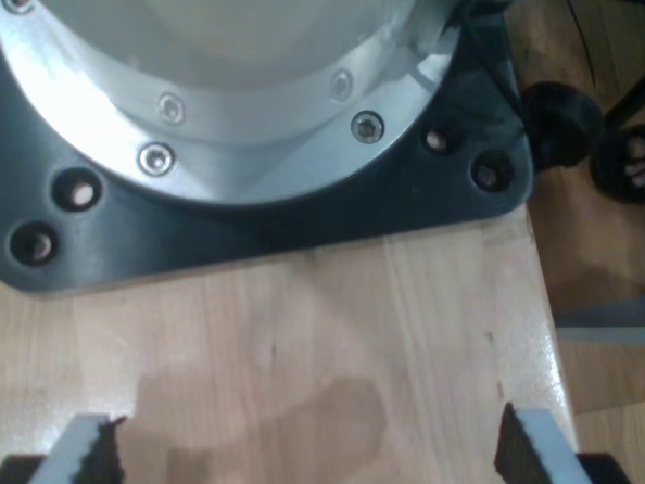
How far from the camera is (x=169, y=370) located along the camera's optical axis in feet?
0.578

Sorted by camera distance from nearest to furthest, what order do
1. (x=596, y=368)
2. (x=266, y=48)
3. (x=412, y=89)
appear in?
(x=266, y=48)
(x=412, y=89)
(x=596, y=368)

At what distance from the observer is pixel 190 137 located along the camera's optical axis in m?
0.130

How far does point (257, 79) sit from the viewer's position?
0.102 m

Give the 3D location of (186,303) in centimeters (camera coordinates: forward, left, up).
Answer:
(17.8, 3.7, -1.7)

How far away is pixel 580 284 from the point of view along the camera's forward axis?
984 mm

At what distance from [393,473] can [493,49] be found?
12.1 centimetres

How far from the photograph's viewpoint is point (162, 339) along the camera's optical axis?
0.177 metres

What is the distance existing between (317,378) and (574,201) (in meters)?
0.906

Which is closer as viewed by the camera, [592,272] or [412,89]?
[412,89]

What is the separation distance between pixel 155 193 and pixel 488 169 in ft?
0.301

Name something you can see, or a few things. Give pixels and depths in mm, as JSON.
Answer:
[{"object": "wooden table", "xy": [325, 352], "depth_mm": 180}]

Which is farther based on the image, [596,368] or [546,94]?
[596,368]

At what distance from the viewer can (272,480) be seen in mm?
175

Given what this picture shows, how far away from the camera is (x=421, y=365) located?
0.182 m

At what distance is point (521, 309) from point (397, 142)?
6.0 centimetres

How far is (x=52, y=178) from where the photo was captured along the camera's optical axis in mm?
173

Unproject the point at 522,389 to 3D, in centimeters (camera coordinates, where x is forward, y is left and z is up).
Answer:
(18.4, -5.6, -4.1)
